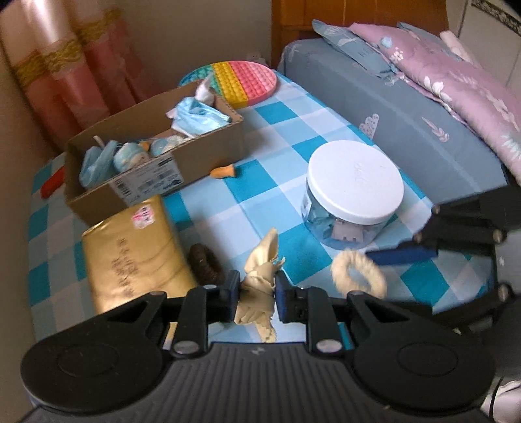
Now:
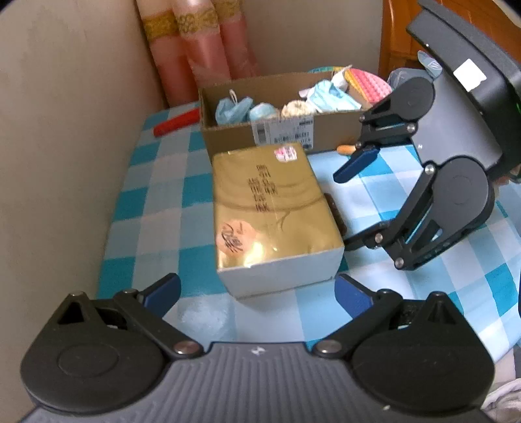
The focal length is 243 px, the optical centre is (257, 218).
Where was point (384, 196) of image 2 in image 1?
[267, 219]
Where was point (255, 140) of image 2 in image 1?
[120, 196]
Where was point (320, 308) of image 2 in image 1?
hidden
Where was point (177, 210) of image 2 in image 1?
[76, 284]
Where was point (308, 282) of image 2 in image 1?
hidden
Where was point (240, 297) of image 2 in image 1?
hidden
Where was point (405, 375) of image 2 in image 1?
on the gripper
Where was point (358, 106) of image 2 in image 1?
[226, 119]
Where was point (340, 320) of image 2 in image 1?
hidden
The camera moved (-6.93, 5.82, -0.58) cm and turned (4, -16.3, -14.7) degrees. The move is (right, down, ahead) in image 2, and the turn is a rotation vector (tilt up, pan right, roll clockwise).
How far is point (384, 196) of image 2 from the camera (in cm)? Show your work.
Match in image 1: (267, 219)
Lens distortion: too large to triangulate
Depth by eye ~ 26.3 cm
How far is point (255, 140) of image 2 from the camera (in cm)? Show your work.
Match in image 1: (120, 196)
Lens distortion: too large to triangulate
Depth by eye ~ 28.4 cm
